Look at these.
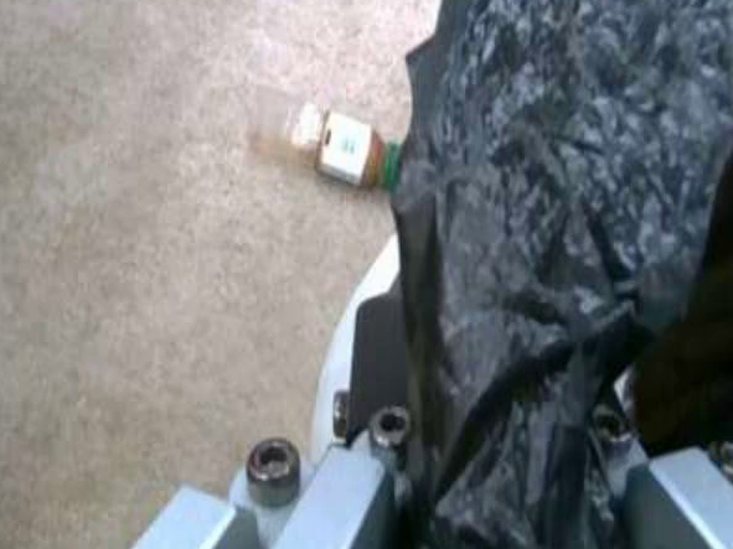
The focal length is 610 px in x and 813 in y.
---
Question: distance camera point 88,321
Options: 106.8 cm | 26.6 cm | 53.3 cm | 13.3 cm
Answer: 53.3 cm

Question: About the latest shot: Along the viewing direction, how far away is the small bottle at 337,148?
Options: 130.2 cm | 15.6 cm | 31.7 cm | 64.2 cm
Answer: 64.2 cm

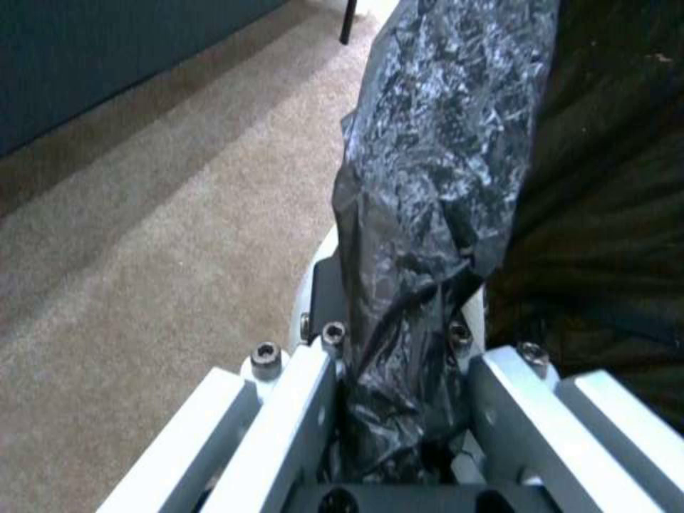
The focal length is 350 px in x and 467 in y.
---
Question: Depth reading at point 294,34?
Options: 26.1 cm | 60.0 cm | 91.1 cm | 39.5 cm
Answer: 91.1 cm

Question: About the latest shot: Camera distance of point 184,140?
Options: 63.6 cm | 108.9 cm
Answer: 63.6 cm

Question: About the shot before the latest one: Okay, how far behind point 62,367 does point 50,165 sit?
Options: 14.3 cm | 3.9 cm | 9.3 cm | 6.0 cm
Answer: 9.3 cm

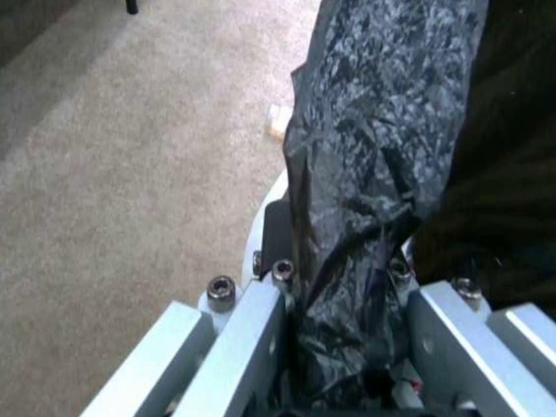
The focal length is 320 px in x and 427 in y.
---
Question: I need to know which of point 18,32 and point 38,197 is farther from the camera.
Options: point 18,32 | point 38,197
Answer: point 18,32

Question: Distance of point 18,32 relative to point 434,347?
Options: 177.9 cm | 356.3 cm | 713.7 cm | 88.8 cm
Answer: 88.8 cm

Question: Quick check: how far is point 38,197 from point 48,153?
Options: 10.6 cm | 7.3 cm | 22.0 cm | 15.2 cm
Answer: 7.3 cm

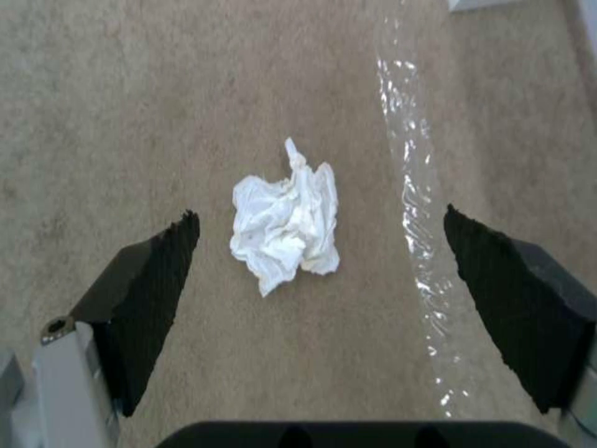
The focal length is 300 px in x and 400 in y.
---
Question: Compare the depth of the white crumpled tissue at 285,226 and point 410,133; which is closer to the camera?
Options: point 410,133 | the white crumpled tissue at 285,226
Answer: the white crumpled tissue at 285,226

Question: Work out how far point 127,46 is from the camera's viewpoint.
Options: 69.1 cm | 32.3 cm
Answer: 32.3 cm

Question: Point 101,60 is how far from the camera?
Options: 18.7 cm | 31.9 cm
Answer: 31.9 cm

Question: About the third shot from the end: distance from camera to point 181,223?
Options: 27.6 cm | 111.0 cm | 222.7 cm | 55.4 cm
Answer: 55.4 cm

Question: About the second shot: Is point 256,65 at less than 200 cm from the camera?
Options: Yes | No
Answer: Yes

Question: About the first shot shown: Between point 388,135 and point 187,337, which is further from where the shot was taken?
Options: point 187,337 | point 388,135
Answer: point 388,135

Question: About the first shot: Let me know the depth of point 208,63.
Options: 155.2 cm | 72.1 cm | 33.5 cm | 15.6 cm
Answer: 72.1 cm

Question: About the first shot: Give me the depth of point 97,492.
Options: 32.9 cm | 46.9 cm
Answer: 46.9 cm

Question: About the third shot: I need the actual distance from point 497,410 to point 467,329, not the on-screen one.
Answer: 1.6 cm

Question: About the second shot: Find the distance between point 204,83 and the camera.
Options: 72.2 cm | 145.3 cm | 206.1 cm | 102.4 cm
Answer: 72.2 cm

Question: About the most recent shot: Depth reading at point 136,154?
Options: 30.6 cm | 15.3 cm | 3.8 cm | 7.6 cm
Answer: 30.6 cm

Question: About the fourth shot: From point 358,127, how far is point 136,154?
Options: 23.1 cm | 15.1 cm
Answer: 23.1 cm

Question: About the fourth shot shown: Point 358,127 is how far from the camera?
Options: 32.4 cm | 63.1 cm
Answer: 32.4 cm

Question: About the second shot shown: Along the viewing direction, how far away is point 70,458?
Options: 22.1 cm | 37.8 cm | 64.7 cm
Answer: 37.8 cm

